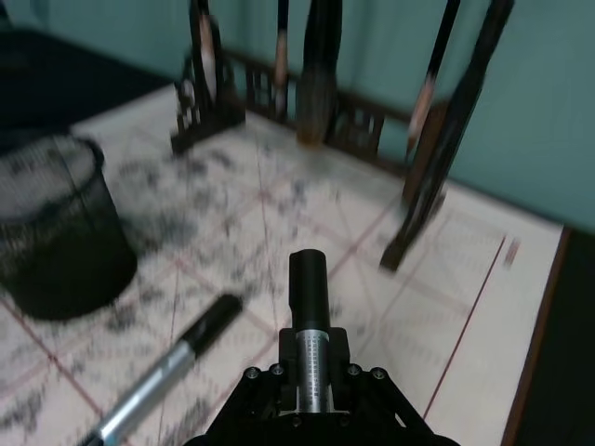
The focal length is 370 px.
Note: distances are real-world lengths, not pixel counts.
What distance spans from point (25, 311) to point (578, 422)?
12.54 inches

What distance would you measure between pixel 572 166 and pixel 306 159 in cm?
24.5

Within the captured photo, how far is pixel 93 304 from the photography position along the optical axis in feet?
0.747

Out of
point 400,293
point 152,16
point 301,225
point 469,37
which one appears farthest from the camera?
point 152,16

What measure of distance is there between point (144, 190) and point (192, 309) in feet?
0.391

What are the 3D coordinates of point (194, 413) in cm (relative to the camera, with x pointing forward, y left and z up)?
(19.3, 5.5, -10.1)

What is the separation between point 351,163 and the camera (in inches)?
12.61

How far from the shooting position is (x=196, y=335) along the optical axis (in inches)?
8.40

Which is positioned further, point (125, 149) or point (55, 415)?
point (125, 149)

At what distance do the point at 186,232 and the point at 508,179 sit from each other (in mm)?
315

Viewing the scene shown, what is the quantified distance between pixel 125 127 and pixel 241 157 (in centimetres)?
12.3

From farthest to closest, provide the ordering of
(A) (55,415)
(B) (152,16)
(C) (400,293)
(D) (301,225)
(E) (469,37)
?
(B) (152,16) → (E) (469,37) → (D) (301,225) → (C) (400,293) → (A) (55,415)

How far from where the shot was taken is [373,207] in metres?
0.289

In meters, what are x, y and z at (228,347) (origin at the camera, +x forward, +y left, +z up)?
(0.215, 0.042, -0.073)

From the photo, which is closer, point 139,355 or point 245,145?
point 139,355

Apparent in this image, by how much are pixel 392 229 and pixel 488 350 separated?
10.2 centimetres

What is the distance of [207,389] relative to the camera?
201 millimetres

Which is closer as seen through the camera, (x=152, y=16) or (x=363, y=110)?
(x=363, y=110)

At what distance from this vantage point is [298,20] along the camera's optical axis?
0.368m

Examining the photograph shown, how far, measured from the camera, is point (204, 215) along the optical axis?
0.279 metres

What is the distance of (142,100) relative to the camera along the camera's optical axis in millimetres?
382

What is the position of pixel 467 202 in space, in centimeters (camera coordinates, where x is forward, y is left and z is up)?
(29.6, -13.7, 1.8)

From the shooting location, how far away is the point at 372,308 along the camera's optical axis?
0.231 meters
